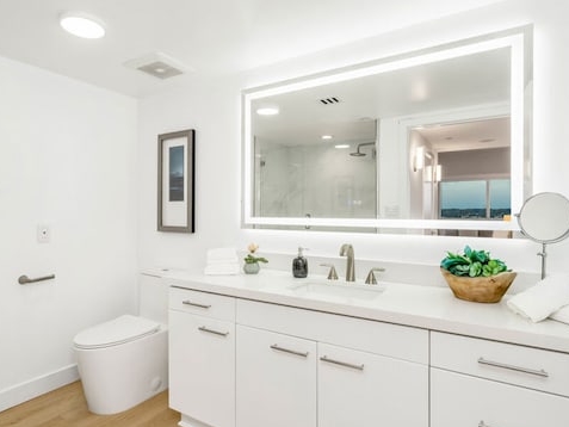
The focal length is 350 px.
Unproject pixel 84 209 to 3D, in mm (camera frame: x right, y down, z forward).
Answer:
(-1529, -32, 2584)

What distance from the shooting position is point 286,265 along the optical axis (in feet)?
7.43

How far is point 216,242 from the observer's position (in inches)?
101

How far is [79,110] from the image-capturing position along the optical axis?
8.36ft

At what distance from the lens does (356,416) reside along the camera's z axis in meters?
1.46

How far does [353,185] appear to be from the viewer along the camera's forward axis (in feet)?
6.96

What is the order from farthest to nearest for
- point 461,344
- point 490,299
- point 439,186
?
point 439,186, point 490,299, point 461,344

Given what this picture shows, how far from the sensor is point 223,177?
99.7 inches

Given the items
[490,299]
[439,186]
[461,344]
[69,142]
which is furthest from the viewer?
[69,142]

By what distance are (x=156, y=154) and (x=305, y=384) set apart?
215 cm

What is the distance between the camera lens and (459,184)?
1830 millimetres

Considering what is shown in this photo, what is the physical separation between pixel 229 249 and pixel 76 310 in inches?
51.8

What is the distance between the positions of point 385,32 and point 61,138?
2.25m

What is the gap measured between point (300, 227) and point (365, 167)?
0.56 metres

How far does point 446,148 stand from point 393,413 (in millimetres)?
1264

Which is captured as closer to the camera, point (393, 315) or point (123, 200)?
point (393, 315)

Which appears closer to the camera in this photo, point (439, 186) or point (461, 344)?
point (461, 344)

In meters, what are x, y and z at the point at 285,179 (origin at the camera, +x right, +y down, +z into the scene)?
(0.00, -0.22, 2.34)

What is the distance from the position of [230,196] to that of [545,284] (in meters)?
1.80

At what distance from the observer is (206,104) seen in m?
2.61

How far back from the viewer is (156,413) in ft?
6.97

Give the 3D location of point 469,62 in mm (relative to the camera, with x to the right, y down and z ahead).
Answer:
(905, -744, 1822)

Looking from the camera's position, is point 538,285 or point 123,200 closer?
point 538,285
